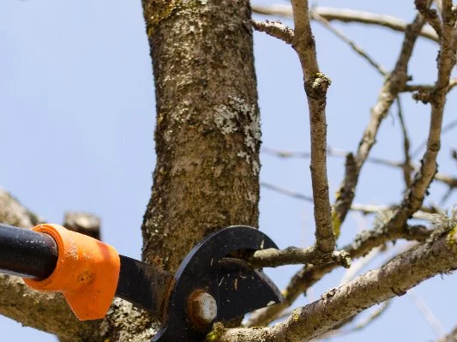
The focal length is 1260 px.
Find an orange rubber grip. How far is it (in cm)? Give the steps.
Location: (81, 272)
Opposite edges: (54, 225), (105, 315)
Size in pixels = √((105 - 54)² + (315 - 225)²) = 103 px
Real size ≈ 7.3 cm
Distance = focal length × real size / size in pixels = 1260 × 7.3 / 103 = 89.3 cm
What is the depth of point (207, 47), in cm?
110.4
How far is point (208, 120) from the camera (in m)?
1.066
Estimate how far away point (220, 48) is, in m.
1.109
